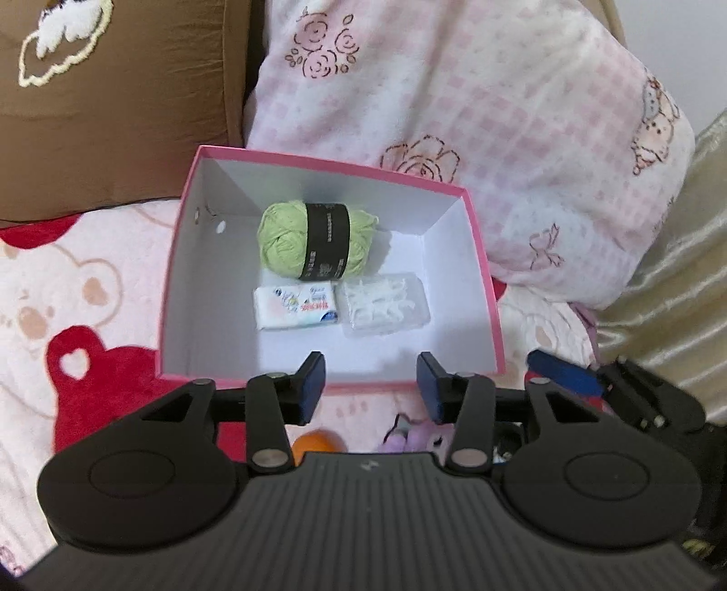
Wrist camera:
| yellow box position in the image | yellow box not visible |
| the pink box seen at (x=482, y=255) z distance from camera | 32.8 cm |
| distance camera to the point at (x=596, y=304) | 48.8 cm |
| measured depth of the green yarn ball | 30.8 cm |
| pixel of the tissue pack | (x=296, y=309) |
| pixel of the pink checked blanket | (x=500, y=114) |
